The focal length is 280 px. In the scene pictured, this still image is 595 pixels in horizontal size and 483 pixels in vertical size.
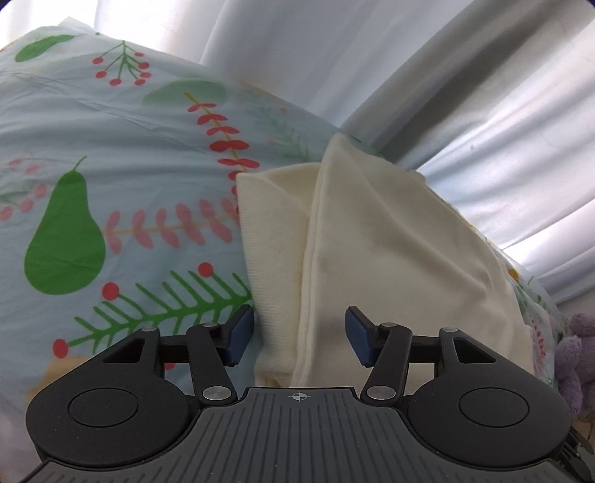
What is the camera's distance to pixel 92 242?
0.13m

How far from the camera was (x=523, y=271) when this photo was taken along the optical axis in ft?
1.64

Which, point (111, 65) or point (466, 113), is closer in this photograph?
point (111, 65)

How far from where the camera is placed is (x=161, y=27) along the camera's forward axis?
23.0 centimetres

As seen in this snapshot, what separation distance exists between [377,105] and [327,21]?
120mm

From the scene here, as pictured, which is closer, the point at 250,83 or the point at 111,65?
the point at 111,65

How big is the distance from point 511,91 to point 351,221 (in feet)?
0.99

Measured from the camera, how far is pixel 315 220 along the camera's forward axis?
0.19m

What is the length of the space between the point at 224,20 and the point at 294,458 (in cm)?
34.0

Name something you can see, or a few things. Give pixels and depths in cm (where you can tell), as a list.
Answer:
- patterned bedsheet [112, 156]: 16.1 cm
- purple plush toy [576, 357]
- ribbed under-layer [272, 238]: 16.7 cm

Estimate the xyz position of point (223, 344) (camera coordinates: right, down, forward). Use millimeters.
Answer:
(-27, 35, 91)

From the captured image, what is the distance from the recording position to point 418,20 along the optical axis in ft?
0.65

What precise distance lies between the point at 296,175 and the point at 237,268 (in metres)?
0.09

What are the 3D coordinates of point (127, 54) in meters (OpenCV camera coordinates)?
(-0.180, -0.201, 0.198)

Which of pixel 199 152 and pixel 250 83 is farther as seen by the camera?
pixel 250 83

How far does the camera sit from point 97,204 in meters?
0.14

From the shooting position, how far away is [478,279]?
298 mm

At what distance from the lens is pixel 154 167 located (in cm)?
17.5
